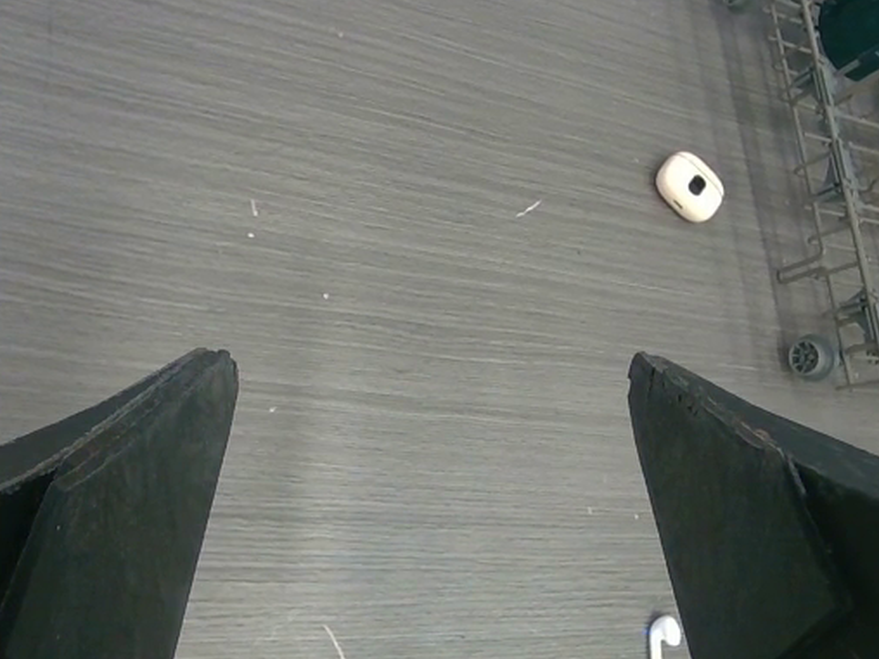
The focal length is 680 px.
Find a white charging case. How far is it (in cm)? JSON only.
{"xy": [689, 187], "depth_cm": 51.0}
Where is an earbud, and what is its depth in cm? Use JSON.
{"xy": [665, 630], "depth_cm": 40.5}
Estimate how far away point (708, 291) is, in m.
0.51
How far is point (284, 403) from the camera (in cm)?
37.1
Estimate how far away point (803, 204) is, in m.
0.58
